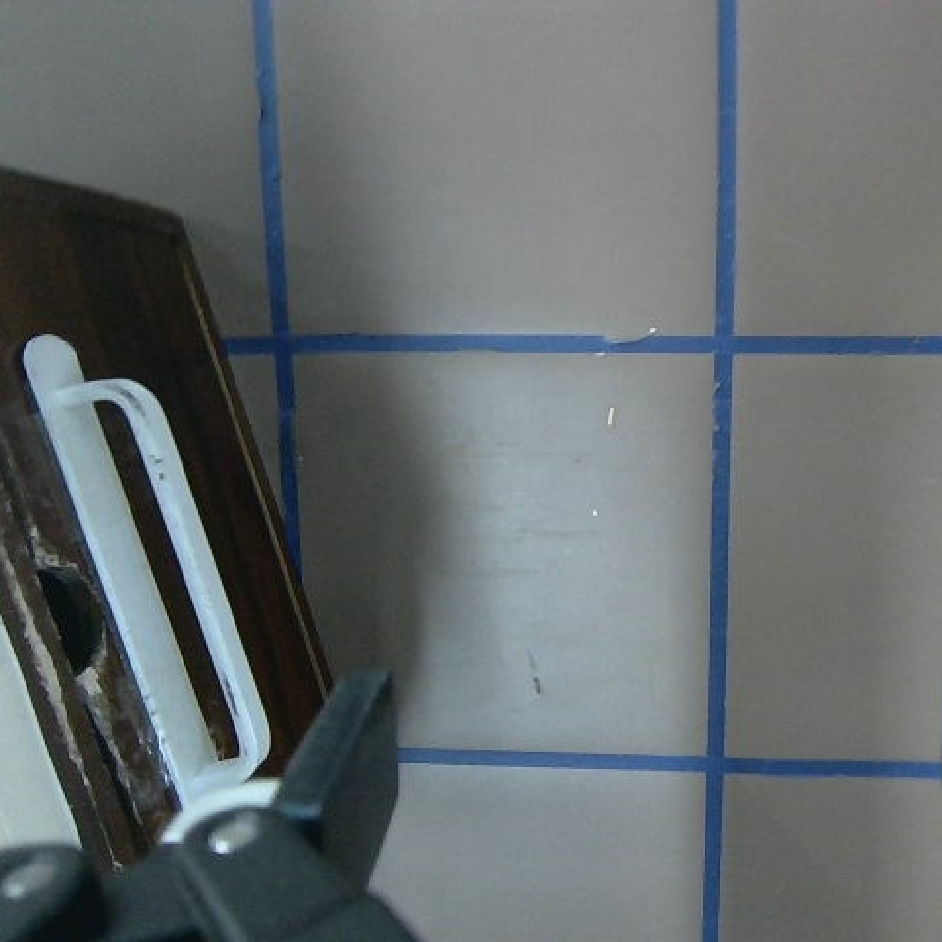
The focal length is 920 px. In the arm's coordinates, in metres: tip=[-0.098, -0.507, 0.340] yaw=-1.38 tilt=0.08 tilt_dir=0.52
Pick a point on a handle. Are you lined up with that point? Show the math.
Handle: at (65, 397)
Going straight down, the gripper lands at: (655, 456)
Error right in the image ≈ -0.214 m
Error up in the image ≈ 0.044 m
Image right, in the arm's axes = (cos(yaw), sin(yaw)) = (cos(-1.38), sin(-1.38)) = (0.190, -0.982)
Image up, in the arm's axes = (-sin(yaw), cos(yaw)) = (0.982, 0.190)
Move = error right × image right + error up × image up = -0.214 × (0.190, -0.982) + 0.044 × (0.982, 0.190) = (0.003, 0.219) m
New position = tip + move = (-0.098, -0.507) + (0.003, 0.219) = (-0.095, -0.288) m
Length of the move = √(0.003² + 0.219²) = 0.219 m
Lined up (within 0.02 m)? 0.219 ≥ 0.02, so no
